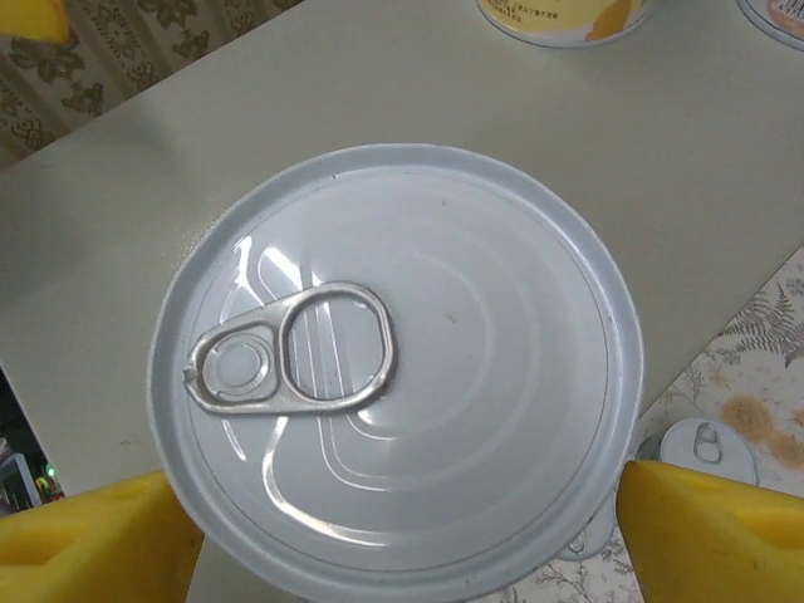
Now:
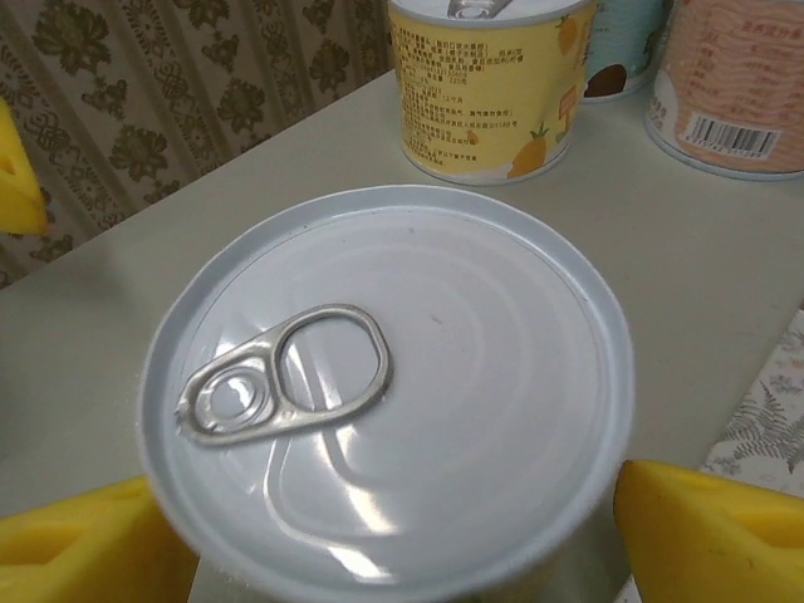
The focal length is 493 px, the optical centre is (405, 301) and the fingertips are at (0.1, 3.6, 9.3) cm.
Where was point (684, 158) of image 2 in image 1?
[771, 31]
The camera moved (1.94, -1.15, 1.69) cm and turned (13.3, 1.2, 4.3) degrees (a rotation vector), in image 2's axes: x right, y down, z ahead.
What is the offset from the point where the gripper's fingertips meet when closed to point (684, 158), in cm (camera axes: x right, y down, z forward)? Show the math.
Same point in image 1: (771, 31)
Lens distortion: small
Corrected for the turn = (771, 31) rotated by (-13.3, -1.2, -4.3) degrees = (707, 145)
Disparity in x = 707 − 684 = 23 px
Pixels from centre = 707 − 405 = 302 px
Depth = (focal length × move right − pixels from centre × move ahead) ÷ disparity = (493 × 1.94 − 302 × 1.69) ÷ 23 = (956.42 − 510.38) ÷ 23 = 446.04 ÷ 23 = 19.4 cm
Right of the camera = (x − centre x) × depth ÷ focal length = (684 − 405) × 19.4 ÷ 493 = 11.0 cm
Down from the camera = (y − centre y) × depth ÷ focal length = (158 − 301) × 19.4 ÷ 493 = -5.6 cm
Offset = (right, down, depth) − fingertips = (11.0, -5.6, 19.4) − (0.1, 3.6, 9.3) = (10.9, -9.2, 10.1) cm
Between the fingers? no
